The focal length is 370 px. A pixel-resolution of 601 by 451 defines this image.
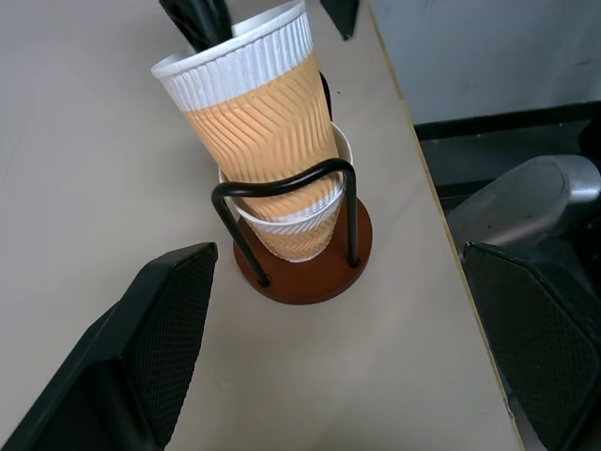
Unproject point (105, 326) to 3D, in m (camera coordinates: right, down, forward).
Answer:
(-0.034, 0.017, 0.064)

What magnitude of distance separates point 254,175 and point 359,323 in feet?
0.443

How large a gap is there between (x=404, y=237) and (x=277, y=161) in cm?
14.7

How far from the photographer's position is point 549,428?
6.8cm

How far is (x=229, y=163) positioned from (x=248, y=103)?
34mm

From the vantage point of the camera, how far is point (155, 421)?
67 millimetres

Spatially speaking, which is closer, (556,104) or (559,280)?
(559,280)

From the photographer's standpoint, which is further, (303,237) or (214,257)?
(303,237)

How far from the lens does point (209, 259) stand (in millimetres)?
99

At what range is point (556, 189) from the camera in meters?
0.384

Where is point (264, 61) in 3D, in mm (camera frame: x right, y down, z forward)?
(-13, -59, 132)

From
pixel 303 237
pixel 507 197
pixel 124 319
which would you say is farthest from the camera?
pixel 507 197

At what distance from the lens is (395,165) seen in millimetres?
306

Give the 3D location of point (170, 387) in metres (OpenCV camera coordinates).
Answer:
(-0.025, 0.031, 0.072)

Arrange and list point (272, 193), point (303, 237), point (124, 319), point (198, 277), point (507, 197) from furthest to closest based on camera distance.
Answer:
point (507, 197) → point (303, 237) → point (272, 193) → point (198, 277) → point (124, 319)

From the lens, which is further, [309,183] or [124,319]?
[309,183]

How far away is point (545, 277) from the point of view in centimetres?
7.2

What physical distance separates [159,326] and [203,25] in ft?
0.394

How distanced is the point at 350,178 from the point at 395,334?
0.124 meters

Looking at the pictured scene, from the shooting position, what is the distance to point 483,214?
0.481 m

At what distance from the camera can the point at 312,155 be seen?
168 mm

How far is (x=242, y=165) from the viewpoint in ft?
0.536

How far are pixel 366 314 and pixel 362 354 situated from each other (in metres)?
0.027
